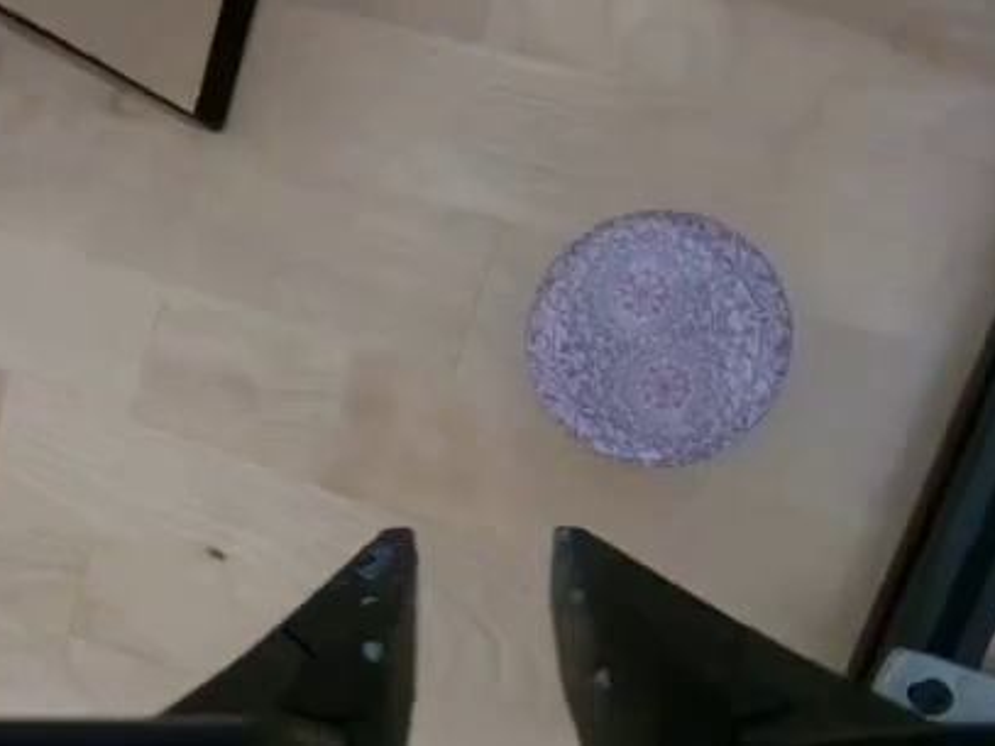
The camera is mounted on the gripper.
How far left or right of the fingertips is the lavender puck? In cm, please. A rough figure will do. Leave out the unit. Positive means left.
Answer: -5
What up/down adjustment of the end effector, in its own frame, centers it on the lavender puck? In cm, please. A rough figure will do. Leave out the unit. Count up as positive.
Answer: 1
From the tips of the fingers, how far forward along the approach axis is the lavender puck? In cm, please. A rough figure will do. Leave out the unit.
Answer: 9
